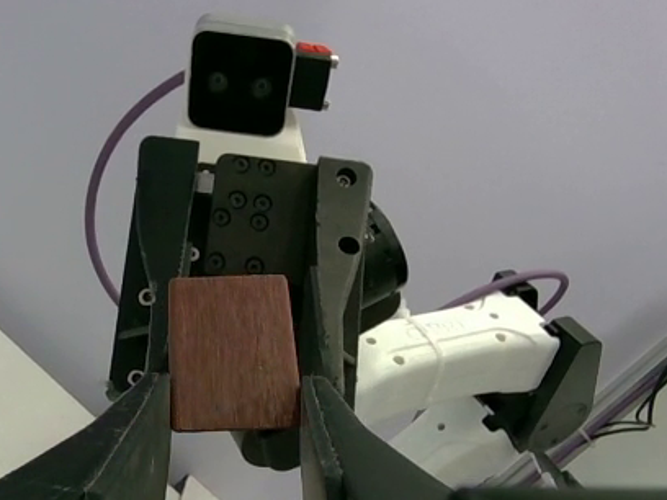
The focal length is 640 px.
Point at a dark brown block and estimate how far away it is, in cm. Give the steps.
Pixel: (232, 350)
Edges: (231, 276), (236, 428)
Apparent span = sqrt((236 - 231)**2 + (428 - 276)**2) = 152 px
Actual span ~ 3.7 cm
Depth = focal length * actual span / apparent span = 640 * 3.7 / 152 = 15.6 cm
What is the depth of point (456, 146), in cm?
75.5
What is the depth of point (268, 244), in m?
0.25
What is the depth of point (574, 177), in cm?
76.1
